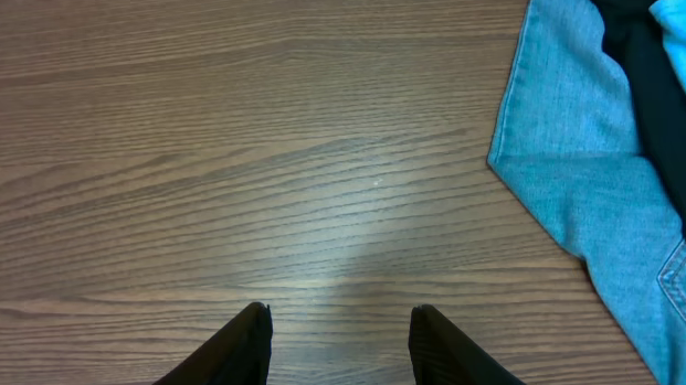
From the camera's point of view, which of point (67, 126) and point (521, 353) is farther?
point (67, 126)

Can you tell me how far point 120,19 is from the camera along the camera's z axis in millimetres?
346

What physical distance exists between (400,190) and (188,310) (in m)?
0.207

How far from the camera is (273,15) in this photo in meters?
0.341

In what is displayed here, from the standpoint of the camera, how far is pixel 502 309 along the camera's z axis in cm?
29.2

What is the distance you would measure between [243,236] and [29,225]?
0.197 m

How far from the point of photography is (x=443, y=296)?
295 mm

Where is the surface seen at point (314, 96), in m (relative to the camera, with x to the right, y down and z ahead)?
(-0.026, -0.088, 0.327)

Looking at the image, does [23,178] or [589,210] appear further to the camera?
[23,178]

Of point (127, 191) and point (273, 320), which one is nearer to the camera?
point (273, 320)

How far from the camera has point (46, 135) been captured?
0.330 m

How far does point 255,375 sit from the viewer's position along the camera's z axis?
84 mm

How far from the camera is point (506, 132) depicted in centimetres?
31.0

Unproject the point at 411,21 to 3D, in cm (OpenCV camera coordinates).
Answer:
(6.4, -16.1, 33.5)

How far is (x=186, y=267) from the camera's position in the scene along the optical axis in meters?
0.306

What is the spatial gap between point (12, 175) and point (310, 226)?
0.282m

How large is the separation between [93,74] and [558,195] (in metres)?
0.432

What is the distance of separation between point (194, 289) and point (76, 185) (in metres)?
0.148

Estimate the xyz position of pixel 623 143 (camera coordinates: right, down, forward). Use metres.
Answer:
(0.232, -0.040, 0.296)

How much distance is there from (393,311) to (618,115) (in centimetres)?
24.5

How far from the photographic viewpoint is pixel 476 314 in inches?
11.49
